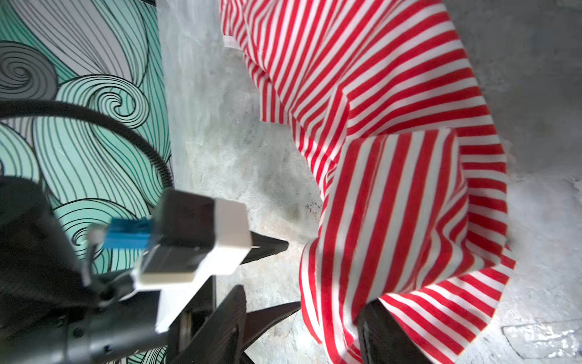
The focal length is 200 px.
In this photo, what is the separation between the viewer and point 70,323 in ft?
0.423

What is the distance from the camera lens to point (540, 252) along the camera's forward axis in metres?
0.118

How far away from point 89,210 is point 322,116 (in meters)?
0.599

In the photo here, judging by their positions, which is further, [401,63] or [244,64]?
[244,64]

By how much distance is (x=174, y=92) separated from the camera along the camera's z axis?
0.478 meters

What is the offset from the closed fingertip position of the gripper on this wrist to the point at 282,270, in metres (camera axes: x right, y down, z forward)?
(-0.021, 0.066, 0.185)

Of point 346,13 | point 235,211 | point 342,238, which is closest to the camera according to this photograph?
point 342,238

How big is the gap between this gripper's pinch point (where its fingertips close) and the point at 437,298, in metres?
0.088

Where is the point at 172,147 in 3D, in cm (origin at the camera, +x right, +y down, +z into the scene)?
(-32.3, -7.6, 52.4)

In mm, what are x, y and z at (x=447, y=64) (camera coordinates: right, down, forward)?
(78, -57, 107)

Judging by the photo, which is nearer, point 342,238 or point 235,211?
point 342,238

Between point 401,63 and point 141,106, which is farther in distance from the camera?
point 141,106

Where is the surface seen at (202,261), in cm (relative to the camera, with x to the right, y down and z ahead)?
(-4.7, 3.8, 10.1)

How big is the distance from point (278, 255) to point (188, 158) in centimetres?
32.0

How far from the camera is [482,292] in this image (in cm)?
11.5

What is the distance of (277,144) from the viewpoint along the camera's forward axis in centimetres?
25.8

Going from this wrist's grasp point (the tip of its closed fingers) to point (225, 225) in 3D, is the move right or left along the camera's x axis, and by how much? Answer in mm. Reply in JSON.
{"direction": "left", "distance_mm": 37}

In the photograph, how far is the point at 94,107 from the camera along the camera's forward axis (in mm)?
467

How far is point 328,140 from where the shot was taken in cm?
17.3

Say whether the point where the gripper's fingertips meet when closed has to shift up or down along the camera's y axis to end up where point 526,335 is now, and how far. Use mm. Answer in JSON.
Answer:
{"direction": "down", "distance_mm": 40}

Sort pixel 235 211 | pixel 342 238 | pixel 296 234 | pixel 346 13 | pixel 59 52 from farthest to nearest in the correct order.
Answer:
pixel 59 52 → pixel 296 234 → pixel 346 13 → pixel 235 211 → pixel 342 238

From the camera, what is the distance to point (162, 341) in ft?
0.485

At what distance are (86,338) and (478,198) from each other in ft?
0.812

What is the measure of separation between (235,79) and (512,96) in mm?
303

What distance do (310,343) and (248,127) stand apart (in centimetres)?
28.0

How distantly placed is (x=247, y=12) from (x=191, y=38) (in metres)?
0.256

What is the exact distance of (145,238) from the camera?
3.68 inches
